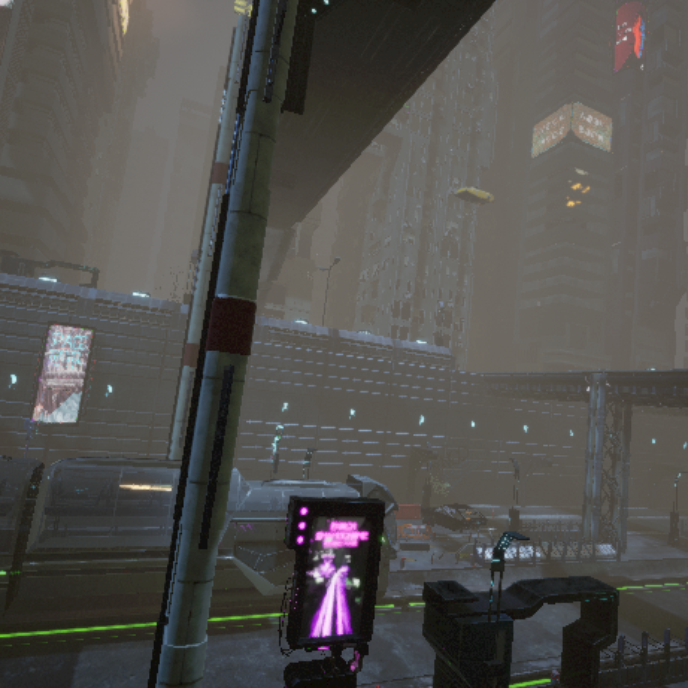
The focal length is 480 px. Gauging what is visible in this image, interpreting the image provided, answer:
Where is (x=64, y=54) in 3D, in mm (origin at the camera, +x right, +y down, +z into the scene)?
(-26700, -27959, 47967)

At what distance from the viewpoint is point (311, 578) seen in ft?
36.2

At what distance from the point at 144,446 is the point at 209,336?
27923 mm

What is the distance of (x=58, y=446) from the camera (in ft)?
107

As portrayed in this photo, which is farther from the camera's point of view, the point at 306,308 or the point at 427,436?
the point at 306,308

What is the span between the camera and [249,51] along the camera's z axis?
439 inches

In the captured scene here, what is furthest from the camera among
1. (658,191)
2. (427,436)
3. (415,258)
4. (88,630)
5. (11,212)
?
(658,191)

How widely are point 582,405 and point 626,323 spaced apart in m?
27.4

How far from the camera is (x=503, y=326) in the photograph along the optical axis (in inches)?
2944

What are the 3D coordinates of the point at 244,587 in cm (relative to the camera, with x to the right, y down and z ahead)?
(-385, 956, 1915)

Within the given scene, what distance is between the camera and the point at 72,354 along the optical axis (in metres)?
33.2

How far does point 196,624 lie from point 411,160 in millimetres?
58650

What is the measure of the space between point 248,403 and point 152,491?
59.1 feet

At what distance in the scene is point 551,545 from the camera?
27.8m

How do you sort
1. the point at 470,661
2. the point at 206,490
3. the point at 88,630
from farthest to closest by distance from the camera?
the point at 88,630
the point at 470,661
the point at 206,490

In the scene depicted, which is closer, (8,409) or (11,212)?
(8,409)

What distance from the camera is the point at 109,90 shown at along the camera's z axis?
223ft

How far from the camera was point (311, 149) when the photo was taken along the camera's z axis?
2337cm

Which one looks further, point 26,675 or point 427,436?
point 427,436

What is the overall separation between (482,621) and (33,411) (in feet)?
101

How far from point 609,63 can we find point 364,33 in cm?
8071

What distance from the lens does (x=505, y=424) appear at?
44951 mm

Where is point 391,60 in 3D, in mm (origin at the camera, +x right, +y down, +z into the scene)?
(1711, -9828, 16419)
